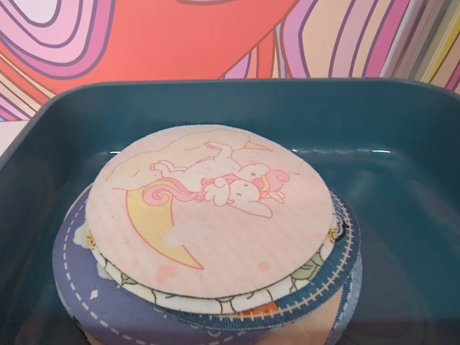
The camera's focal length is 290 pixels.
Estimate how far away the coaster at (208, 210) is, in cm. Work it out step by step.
True size ≈ 16.7 cm
Edge pixels: (90, 193), (327, 230)
Size in the image = √((327 − 90)² + (230 − 193)²) = 240 px
Depth = focal length × true size ÷ size in the image = 290 × 16.7 ÷ 240 = 20.2 cm
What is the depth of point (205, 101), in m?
0.281
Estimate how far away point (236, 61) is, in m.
0.388
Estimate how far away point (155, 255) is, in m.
0.178
